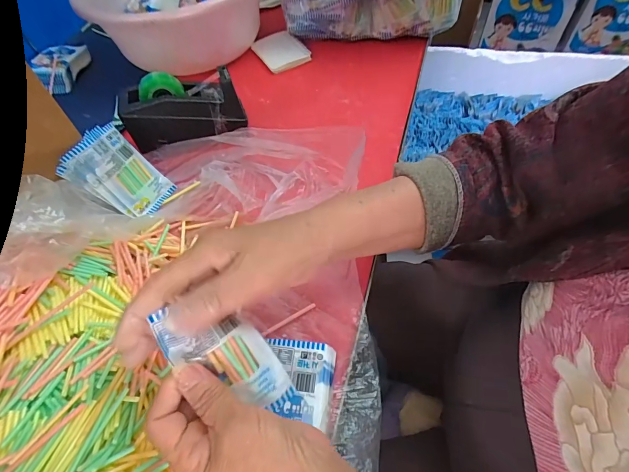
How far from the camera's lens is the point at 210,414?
0.208 meters

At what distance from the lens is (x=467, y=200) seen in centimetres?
29.1

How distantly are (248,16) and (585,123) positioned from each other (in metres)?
0.560

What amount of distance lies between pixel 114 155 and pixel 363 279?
313 millimetres

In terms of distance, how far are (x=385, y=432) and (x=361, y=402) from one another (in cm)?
24.6

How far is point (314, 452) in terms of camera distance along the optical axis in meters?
0.207

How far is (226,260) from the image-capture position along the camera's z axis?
0.214 metres

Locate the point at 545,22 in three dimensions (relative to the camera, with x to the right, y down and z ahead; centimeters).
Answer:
(129.6, -120.2, 194.0)

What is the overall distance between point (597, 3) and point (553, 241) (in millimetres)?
2434

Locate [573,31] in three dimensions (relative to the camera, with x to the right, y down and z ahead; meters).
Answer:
(1.471, -1.161, 1.962)

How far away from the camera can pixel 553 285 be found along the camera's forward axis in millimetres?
244

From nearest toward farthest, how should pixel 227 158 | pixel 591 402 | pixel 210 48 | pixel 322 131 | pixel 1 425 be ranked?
1. pixel 591 402
2. pixel 1 425
3. pixel 322 131
4. pixel 227 158
5. pixel 210 48

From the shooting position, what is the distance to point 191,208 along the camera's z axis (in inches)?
17.10

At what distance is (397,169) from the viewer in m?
0.317

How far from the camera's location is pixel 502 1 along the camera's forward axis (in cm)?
199.8

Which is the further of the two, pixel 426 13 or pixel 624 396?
pixel 426 13

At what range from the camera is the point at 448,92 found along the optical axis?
3.237ft

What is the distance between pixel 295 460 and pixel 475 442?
18.5cm

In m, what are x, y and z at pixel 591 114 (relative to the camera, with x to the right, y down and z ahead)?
(0.190, -0.083, 0.237)

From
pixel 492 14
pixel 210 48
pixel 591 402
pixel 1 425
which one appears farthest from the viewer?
pixel 492 14

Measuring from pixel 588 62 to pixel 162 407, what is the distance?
3.798 ft

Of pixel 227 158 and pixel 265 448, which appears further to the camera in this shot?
pixel 227 158

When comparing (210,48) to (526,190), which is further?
(210,48)
